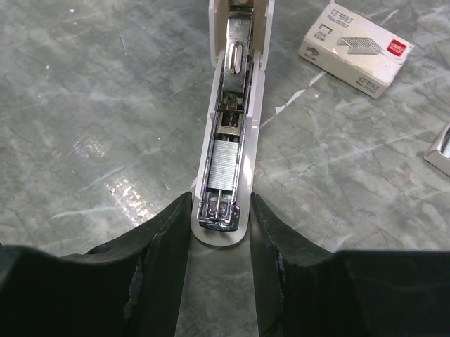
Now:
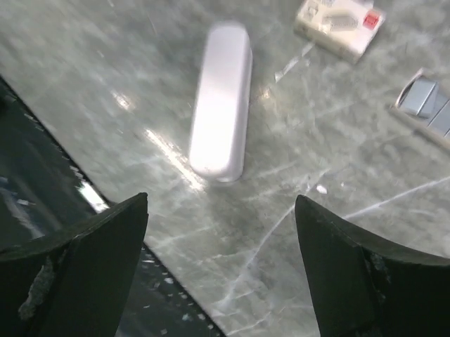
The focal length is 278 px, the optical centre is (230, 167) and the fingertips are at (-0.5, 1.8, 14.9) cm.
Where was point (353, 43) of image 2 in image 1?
[377, 70]
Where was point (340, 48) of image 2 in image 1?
[360, 76]
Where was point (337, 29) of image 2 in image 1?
[357, 51]
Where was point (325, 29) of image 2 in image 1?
[342, 52]
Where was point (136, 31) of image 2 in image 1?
[98, 43]
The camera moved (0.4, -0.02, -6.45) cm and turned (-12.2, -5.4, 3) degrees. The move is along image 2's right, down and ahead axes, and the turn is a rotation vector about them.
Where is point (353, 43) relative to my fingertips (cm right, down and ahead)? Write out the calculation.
Same point in image 1: (377, 70)
Lens distortion: small
With the camera's turn undone = (377, 70) rotated by (12.2, 5.4, -3) degrees = (424, -22)
Shift in x = 424 - 353 = 71 px
Pixels from centre = 424 - 230 = 194 px
Depth = (focal length * move right - pixels from centre * move ahead) / shift = (278 * 0.4 - 194 * (-6.45)) / 71 = (111.2 - (-1251.3)) / 71 = 1362.5 / 71 = 19.2 cm
Right of the camera: about 8.6 cm
Down from the camera: about -8.7 cm
From the fingertips = (right, down, depth) - fingertips = (8.6, -8.7, 19.2) - (-0.5, 1.8, 14.9) = (9.1, -10.5, 4.3) cm
Would the fingertips close on that exact spot? no
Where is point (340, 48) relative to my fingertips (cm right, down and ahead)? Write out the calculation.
Same point in image 1: (360, 76)
Lens distortion: small
With the camera's turn undone = (360, 76) rotated by (12.2, 5.4, -3) degrees = (402, -12)
Shift in x = 402 - 340 = 62 px
Pixels from centre = 402 - 230 = 172 px
Depth = (focal length * move right - pixels from centre * move ahead) / shift = (278 * 0.4 - 172 * (-6.45)) / 62 = (111.2 - (-1109.4)) / 62 = 1220.6 / 62 = 19.7 cm
Right of the camera: about 7.9 cm
Down from the camera: about -8.6 cm
From the fingertips = (right, down, depth) - fingertips = (7.9, -8.6, 19.7) - (-0.5, 1.8, 14.9) = (8.4, -10.4, 4.8) cm
Would the fingertips close on that exact spot? no
